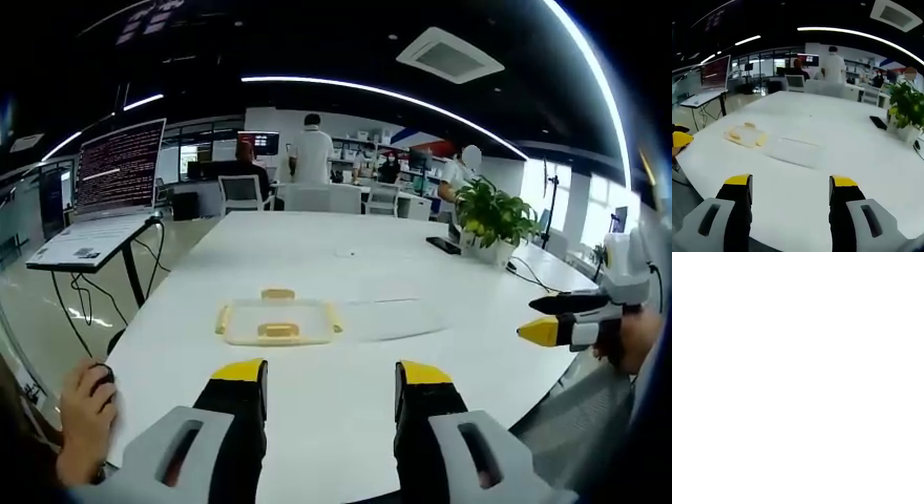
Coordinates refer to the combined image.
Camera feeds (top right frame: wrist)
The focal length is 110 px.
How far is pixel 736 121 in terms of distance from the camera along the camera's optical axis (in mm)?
524

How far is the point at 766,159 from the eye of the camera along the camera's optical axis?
311 millimetres

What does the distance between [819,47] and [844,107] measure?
5.323 m

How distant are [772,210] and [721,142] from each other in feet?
1.092

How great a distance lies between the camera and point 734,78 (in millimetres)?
4236

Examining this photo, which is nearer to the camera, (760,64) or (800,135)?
(800,135)

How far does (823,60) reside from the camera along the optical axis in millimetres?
2286

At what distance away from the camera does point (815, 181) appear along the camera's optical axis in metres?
0.253

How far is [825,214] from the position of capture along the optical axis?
0.569 ft

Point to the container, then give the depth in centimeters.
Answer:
(744, 135), 41.8 centimeters

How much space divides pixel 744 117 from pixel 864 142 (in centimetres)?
62.4

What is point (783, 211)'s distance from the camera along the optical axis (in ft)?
0.586

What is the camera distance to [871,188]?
8.63 inches

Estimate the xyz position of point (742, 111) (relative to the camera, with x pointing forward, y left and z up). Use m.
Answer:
(0.656, 0.354, 0.095)

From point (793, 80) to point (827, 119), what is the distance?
1.967m

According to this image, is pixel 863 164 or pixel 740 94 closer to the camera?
pixel 863 164

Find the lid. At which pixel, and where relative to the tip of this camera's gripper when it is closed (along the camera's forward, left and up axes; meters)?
(793,151), offset (0.225, 0.013, -0.025)

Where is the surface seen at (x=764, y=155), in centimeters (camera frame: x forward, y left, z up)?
(32.9, 10.3, -9.1)

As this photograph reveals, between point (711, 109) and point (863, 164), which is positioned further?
point (711, 109)
